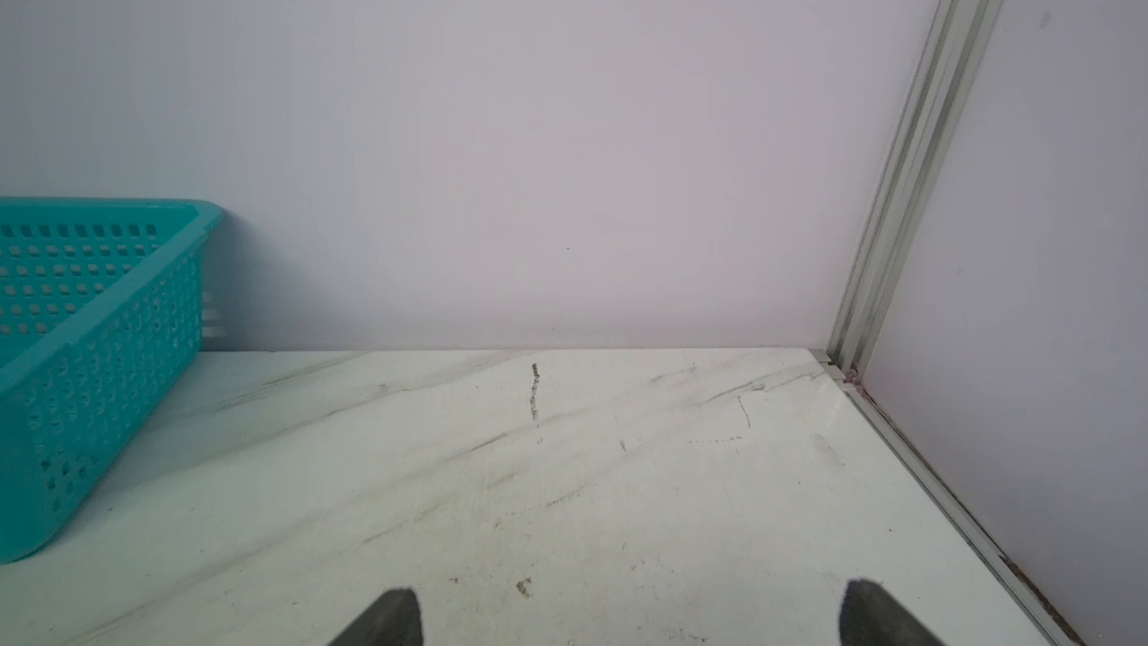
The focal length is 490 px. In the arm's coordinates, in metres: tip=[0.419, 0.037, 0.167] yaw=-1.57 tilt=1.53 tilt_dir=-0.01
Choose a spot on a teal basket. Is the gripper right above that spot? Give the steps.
Teal basket: at (66, 331)
Going straight down, the gripper lands: below the image
Offset right in the image ≈ -0.255 m
Offset up in the image ≈ 0.144 m
Image right, in the arm's axes = (cos(yaw), sin(yaw)) = (cos(-1.57), sin(-1.57)) = (0.001, -1.000)
Image up, in the arm's axes = (-sin(yaw), cos(yaw)) = (1.000, 0.001)
Move = offset right × image right + offset up × image up = -0.255 × (0.001, -1.000) + 0.144 × (1.000, 0.001) = (0.144, 0.255) m
Goal = tip + move = (0.419, 0.037) + (0.144, 0.255) = (0.563, 0.292) m
Distance to move = √(0.144² + 0.255²) = 0.293 m
Lined up (within 0.02 m)? 0.293 ≥ 0.02, so no
